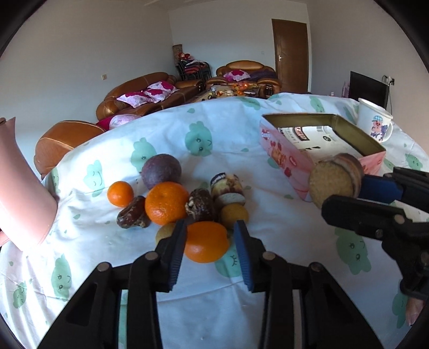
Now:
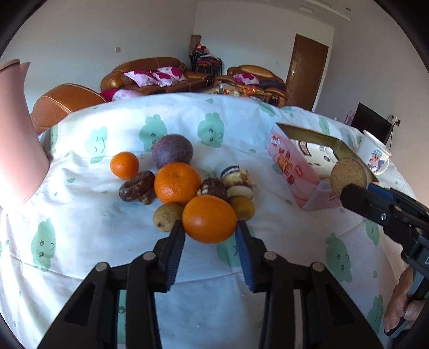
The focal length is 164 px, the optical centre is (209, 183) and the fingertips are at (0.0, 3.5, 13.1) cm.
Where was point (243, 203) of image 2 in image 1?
[233, 211]
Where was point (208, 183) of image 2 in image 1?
[193, 197]
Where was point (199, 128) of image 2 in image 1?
[186, 140]
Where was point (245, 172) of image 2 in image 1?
[232, 177]
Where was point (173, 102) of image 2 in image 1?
[156, 121]
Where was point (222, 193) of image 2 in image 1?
[209, 205]
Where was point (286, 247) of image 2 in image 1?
[288, 246]
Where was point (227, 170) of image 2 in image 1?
[214, 179]
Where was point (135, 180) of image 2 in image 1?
[128, 207]
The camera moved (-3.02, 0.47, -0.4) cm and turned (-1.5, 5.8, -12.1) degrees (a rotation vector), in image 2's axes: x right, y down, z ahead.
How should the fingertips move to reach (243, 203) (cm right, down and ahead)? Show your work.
In image 1: (233, 211)
Lens distortion: small
Corrected for the turn = (233, 211) rotated by (1.5, -5.8, 12.1) degrees = (210, 209)
Shift in x = 210 − 243 = -33 px
Pixels from centre = 210 − 209 = 1 px
Depth = (focal length × move right − pixels from centre × move ahead) / shift = (164 × (-3.02) − 1 × (-0.4)) / (-33) = (-495.28 − (-0.4)) / (-33) = -494.88 / (-33) = 15.0 cm
Right of the camera = (x − centre x) × depth / focal length = (243 − 209) × 15.0 / 164 = 3.1 cm
Down from the camera = (y − centre y) × depth / focal length = (203 − 183) × 15.0 / 164 = 1.8 cm
Offset = (right, down, depth) − fingertips = (3.1, 1.8, 15.0) − (0.0, 3.5, 13.1) = (3.1, -1.7, 1.9) cm
Between the fingers? no
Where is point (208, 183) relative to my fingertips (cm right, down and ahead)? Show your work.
In image 1: (193, 197)
Lens distortion: small
Corrected for the turn = (193, 197) rotated by (1.5, -5.8, 12.1) degrees = (174, 187)
Shift in x = 174 − 208 = -34 px
Pixels from centre = 174 − 209 = -35 px
Depth = (focal length × move right − pixels from centre × move ahead) / shift = (164 × (-3.02) − (-35) × (-0.4)) / (-34) = (-495.28 − 14) / (-34) = -509.28 / (-34) = 15.0 cm
Right of the camera = (x − centre x) × depth / focal length = (208 − 209) × 15.0 / 164 = -0.1 cm
Down from the camera = (y − centre y) × depth / focal length = (183 − 183) × 15.0 / 164 = 0.0 cm
Offset = (right, down, depth) − fingertips = (-0.1, 0.0, 15.0) − (0.0, 3.5, 13.1) = (-0.1, -3.5, 1.9) cm
Between the fingers? no
